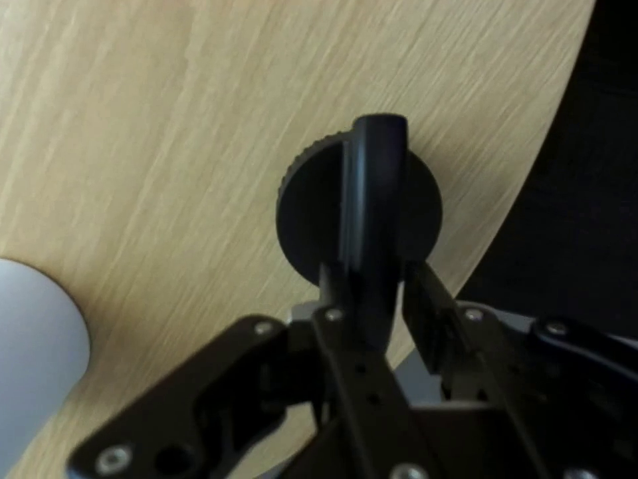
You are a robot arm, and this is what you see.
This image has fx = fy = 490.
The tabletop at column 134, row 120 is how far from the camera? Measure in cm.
About 21.5 cm.

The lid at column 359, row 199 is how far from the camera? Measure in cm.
About 15.7 cm.

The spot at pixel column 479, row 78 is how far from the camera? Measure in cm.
About 20.4 cm.

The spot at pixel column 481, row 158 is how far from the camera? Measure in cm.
About 21.6 cm.

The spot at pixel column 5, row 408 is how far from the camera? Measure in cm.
About 19.2 cm.

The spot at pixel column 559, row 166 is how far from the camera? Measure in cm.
About 96.0 cm.

